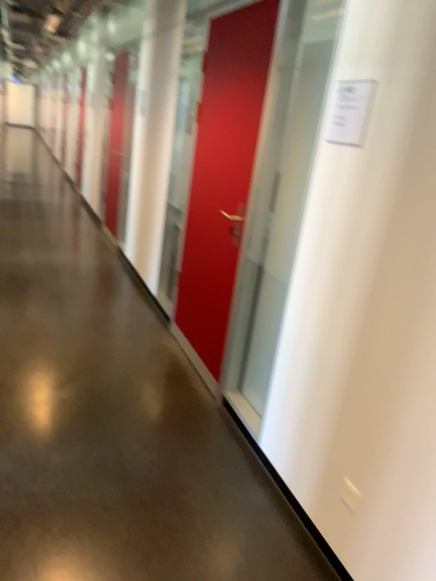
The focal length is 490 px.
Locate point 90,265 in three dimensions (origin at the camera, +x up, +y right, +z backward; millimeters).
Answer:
(185, -1258, -4844)

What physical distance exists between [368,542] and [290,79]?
1909 millimetres

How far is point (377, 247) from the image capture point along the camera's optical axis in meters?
1.63

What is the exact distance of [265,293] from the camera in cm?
252

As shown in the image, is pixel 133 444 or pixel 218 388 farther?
pixel 218 388

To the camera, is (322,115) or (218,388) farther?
(218,388)

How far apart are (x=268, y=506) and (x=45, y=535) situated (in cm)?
90

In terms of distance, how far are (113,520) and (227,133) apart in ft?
6.27

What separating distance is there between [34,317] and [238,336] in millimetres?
1660

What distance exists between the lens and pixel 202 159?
2.83 m

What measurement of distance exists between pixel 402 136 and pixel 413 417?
33.8 inches

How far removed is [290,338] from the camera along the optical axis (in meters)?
2.02

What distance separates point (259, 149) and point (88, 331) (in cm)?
184

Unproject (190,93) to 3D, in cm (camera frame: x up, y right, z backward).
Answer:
(142, -20, -362)

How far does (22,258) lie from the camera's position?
4684mm

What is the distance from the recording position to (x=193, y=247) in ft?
9.54

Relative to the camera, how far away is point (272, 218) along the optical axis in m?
2.48

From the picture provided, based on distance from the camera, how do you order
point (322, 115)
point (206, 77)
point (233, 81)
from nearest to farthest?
point (322, 115)
point (233, 81)
point (206, 77)

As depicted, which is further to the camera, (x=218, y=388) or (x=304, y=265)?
(x=218, y=388)

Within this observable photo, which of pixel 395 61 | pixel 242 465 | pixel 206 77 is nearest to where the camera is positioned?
pixel 395 61

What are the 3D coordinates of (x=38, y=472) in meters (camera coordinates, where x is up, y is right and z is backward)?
(-0.80, -0.76, -2.07)

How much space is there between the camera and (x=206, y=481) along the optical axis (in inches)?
84.9

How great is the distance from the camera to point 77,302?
397 centimetres
